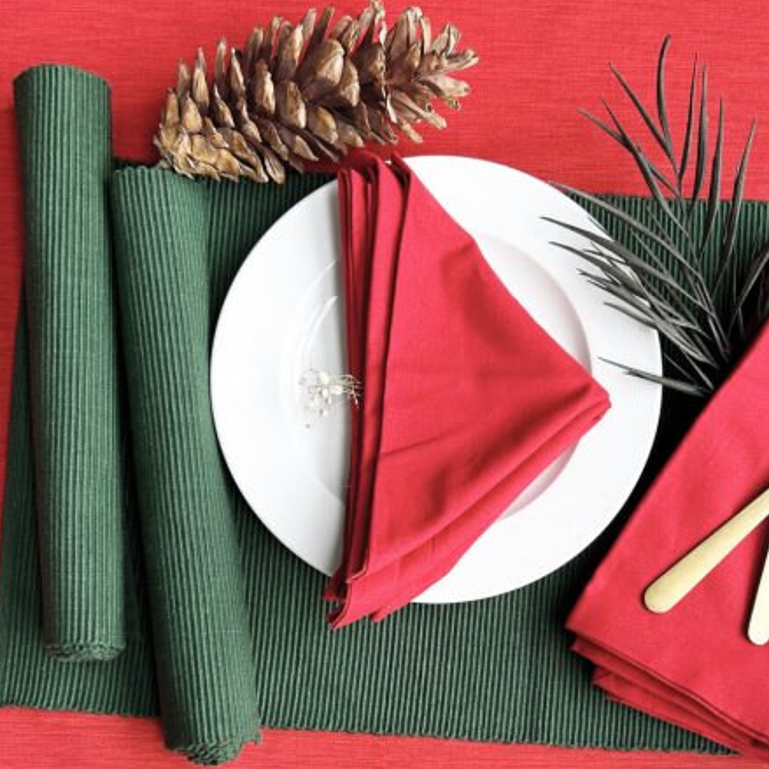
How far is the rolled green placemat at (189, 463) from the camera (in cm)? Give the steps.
Opposite edges: (152, 167), (215, 763)
Physical span ≈ 36.5 cm
Span in the image = sqrt((215 - 152)^2 + (763 - 167)^2) = 599 px
Focal length ≈ 1040 px
Distance from the camera = focal length * physical span / span in the image = 1040 * 36.5 / 599 = 63.4 cm
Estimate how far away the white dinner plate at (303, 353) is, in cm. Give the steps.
Opposite edges: (209, 367), (662, 367)
Physical span ≈ 28.8 cm
Span in the image = 662 - 209 = 453 px
Distance from the camera = focal length * physical span / span in the image = 1040 * 28.8 / 453 = 66.1 cm
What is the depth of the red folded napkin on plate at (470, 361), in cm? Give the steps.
Opposite edges: (387, 159), (378, 620)
Physical span ≈ 28.4 cm
Span in the image = sqrt((387 - 378)^2 + (620 - 159)^2) = 461 px
Distance from the camera = focal length * physical span / span in the image = 1040 * 28.4 / 461 = 64.1 cm
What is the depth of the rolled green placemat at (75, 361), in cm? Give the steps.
Opposite edges: (60, 65), (82, 661)
Physical span ≈ 36.2 cm
Span in the image = sqrt((82 - 60)^2 + (661 - 65)^2) = 596 px
Distance from the camera = focal length * physical span / span in the image = 1040 * 36.2 / 596 = 63.2 cm
